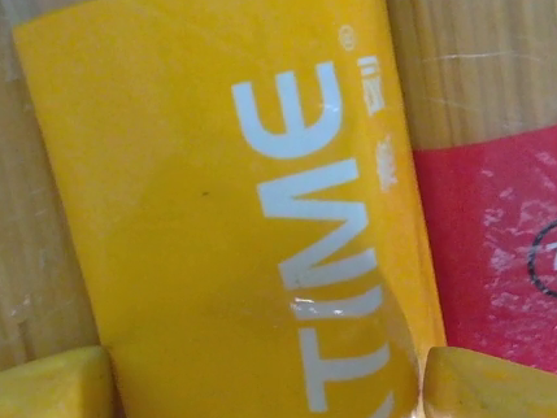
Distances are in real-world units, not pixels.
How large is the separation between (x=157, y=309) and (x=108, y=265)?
11 millimetres

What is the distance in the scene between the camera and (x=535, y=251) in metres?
0.117

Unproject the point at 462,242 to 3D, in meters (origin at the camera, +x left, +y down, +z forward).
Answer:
(-0.041, 0.007, 0.115)

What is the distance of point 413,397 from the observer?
0.093 m

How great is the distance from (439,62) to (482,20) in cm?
1.2

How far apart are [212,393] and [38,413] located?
26 mm

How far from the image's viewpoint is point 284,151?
2.94 inches

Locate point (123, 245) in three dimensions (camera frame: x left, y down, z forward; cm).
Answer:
(2.4, 0.6, 7.9)

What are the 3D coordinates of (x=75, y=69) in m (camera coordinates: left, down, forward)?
(0.030, -0.020, 0.073)

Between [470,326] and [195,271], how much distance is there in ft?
0.240

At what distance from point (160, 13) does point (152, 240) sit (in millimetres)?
33

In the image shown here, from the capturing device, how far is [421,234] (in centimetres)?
10.1

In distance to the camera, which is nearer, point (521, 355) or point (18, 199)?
point (18, 199)

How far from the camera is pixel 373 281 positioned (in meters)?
0.083

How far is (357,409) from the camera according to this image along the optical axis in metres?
0.085

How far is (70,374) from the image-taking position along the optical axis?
78 mm

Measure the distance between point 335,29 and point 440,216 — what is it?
0.182 ft

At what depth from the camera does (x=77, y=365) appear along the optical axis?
0.266 feet

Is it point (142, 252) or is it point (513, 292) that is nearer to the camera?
point (142, 252)

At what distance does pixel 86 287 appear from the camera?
92 mm

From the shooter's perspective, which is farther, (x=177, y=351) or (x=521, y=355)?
(x=521, y=355)
